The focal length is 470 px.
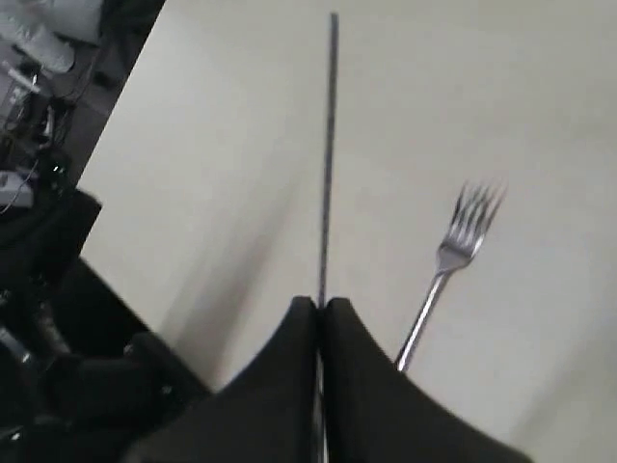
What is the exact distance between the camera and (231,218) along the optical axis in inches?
19.46

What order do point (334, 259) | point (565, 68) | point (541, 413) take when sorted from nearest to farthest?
point (541, 413)
point (565, 68)
point (334, 259)

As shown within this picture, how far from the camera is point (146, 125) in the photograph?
0.63 metres

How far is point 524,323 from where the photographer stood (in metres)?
0.31

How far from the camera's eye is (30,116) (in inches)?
74.88

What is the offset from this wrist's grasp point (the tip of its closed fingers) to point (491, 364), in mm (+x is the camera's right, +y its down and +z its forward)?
(120, 66, 197)

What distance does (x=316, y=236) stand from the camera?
1.395ft

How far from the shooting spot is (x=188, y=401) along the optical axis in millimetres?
444

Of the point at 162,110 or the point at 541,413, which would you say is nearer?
the point at 541,413

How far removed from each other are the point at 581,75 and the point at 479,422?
245mm

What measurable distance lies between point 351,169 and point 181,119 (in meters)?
0.27

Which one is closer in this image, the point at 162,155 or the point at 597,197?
the point at 597,197

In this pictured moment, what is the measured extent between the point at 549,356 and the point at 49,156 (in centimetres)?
190.8

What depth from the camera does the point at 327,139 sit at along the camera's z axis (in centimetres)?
44.6

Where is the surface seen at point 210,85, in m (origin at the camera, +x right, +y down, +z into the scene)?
(-0.116, -0.153, 0.571)

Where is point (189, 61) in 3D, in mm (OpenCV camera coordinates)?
(-150, -193, 608)

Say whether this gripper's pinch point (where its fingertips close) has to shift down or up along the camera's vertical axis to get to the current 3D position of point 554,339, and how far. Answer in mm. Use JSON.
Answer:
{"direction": "down", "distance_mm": 45}

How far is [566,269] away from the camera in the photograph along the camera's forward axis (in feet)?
1.00

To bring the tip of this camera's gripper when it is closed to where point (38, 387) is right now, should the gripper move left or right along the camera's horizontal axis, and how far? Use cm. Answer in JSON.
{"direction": "left", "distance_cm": 21.5}

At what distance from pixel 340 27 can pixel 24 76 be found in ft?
6.14

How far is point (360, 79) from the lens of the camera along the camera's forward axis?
1.447 ft

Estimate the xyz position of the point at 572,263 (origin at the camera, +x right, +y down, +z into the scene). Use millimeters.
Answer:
(168, 32, 305)

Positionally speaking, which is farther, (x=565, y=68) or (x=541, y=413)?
(x=565, y=68)

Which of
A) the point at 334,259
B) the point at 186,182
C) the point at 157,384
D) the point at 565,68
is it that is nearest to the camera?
the point at 565,68

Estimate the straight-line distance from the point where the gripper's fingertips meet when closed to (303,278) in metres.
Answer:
0.30

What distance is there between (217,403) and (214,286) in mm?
424

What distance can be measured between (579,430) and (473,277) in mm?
108
